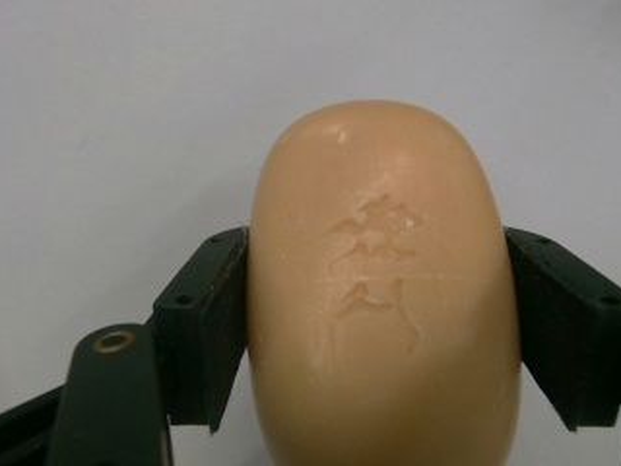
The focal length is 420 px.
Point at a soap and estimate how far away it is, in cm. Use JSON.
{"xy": [383, 325], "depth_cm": 7.2}
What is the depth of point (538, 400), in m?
0.14
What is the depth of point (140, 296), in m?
0.15
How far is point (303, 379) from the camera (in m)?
0.07
